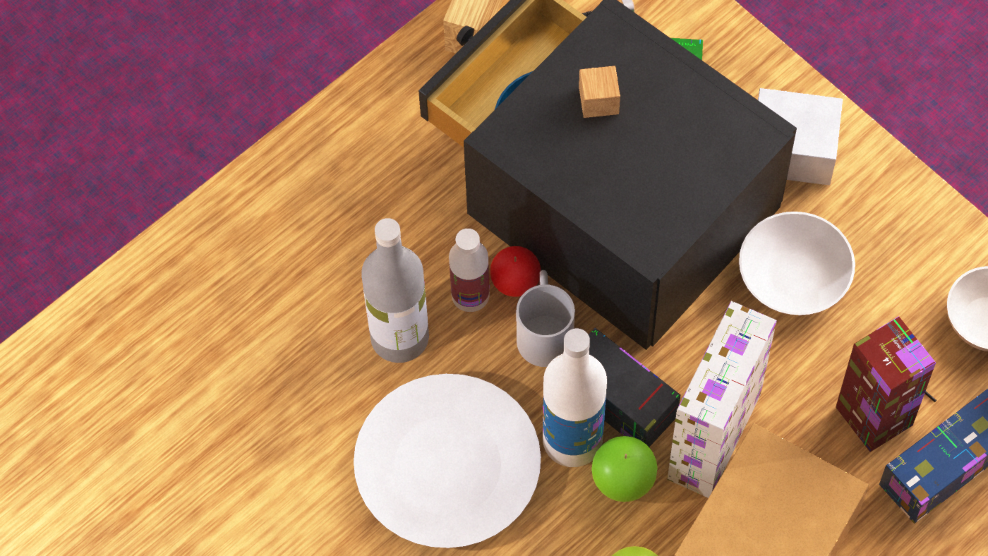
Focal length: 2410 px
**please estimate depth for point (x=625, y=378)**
9.9 feet.

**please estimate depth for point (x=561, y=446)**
9.8 feet.

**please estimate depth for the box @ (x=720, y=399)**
9.3 feet.

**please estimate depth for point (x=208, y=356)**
10.2 feet.

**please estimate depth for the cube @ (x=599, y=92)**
9.9 feet.

